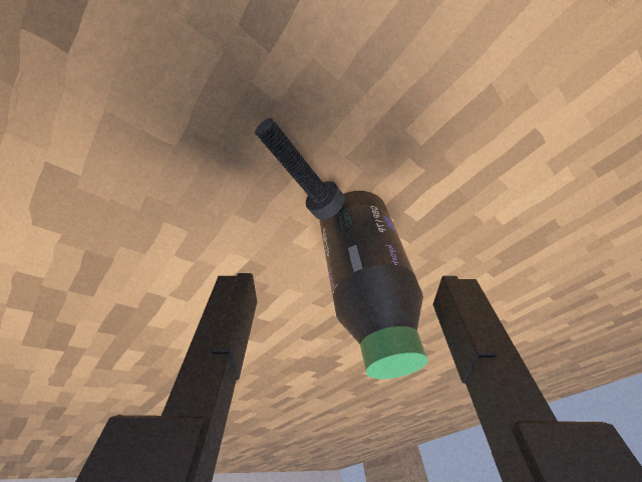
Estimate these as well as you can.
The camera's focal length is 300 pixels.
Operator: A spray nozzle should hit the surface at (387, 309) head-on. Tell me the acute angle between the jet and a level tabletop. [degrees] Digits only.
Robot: 28
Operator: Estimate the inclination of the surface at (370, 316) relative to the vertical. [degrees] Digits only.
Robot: 28
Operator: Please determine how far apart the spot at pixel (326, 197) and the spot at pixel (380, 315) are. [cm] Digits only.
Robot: 7.6
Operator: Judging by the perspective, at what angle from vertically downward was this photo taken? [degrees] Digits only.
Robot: 47
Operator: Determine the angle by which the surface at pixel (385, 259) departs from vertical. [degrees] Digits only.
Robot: 0
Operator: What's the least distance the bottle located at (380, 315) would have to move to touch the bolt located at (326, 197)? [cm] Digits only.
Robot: 0.5
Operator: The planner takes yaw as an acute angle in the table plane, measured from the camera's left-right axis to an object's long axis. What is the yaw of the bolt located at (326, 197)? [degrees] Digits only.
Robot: 58
